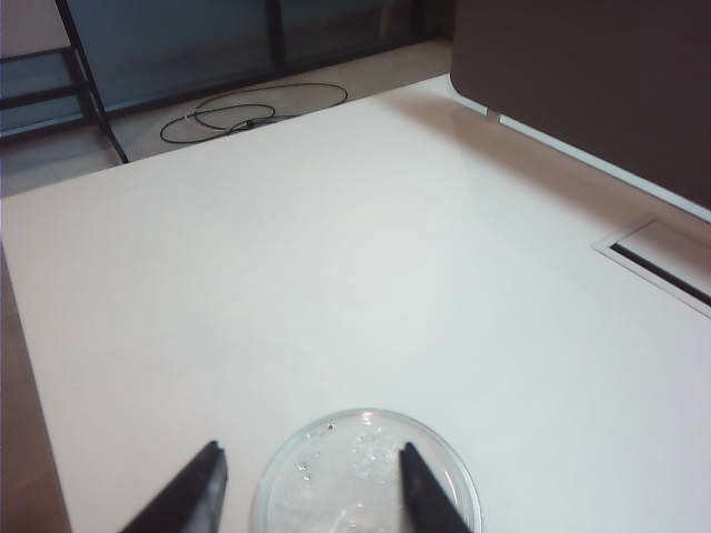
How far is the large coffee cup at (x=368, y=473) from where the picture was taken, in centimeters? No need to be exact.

About 22 centimeters.

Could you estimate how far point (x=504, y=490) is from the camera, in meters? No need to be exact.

That's 0.36 meters.

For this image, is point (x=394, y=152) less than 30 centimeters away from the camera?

no

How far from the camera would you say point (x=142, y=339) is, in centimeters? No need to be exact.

Depth: 47 centimeters.

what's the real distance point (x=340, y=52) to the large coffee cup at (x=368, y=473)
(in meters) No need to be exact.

Around 3.15 meters, point to point.

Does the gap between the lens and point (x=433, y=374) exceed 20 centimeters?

yes

